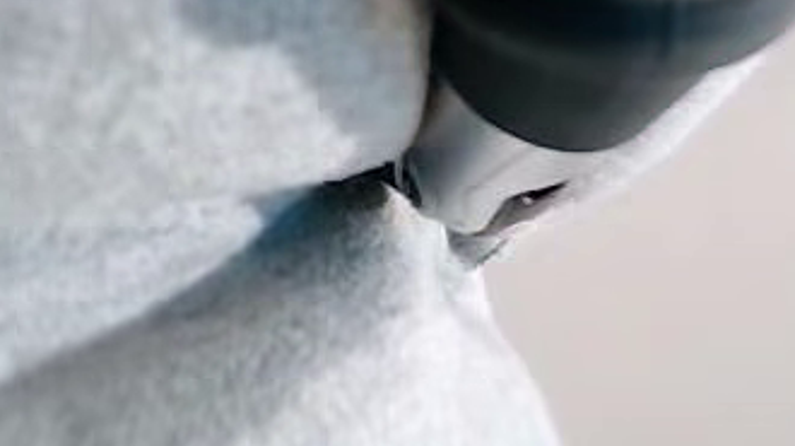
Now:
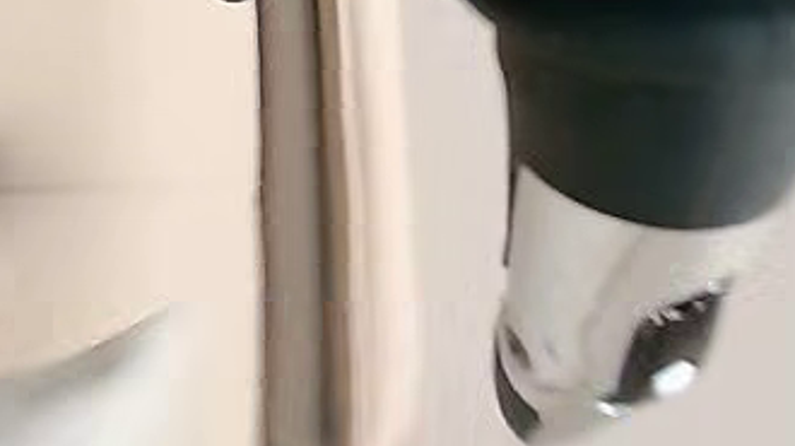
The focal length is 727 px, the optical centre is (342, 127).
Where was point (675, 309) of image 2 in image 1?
on the gripper
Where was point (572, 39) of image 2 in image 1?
on the gripper
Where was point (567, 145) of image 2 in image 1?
on the gripper
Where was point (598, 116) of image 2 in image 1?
on the gripper
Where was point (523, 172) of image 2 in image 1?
on the gripper
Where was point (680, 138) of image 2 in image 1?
on the gripper
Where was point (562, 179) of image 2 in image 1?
on the gripper
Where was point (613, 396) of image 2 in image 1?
on the gripper
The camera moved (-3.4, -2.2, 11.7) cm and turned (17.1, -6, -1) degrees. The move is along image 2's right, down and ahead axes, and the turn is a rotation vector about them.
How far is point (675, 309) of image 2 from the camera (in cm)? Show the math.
Same point in image 1: it moves with the camera, so can't triangulate
Depth by eye ≈ 8.1 cm
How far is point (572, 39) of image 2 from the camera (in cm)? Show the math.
Same point in image 1: it moves with the camera, so can't triangulate
Depth by eye ≈ 6.4 cm
